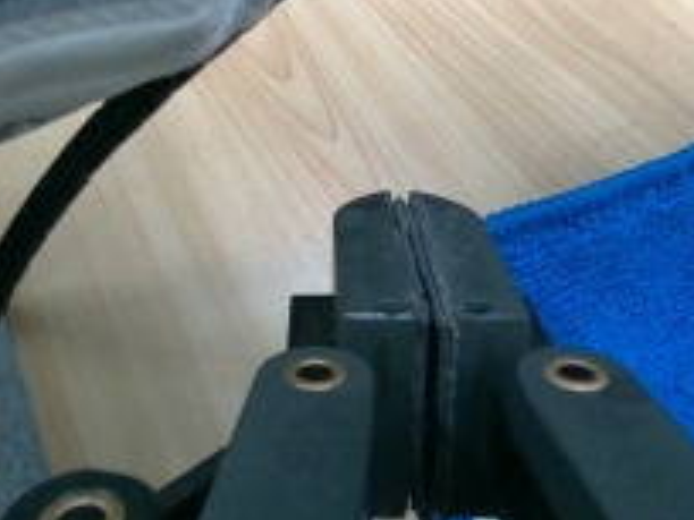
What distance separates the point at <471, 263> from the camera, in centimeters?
Its depth is about 8.8cm.

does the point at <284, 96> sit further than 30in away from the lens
no

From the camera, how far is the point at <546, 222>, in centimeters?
Approximately 23.9cm.

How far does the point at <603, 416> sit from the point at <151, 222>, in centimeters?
roughly 20.8cm

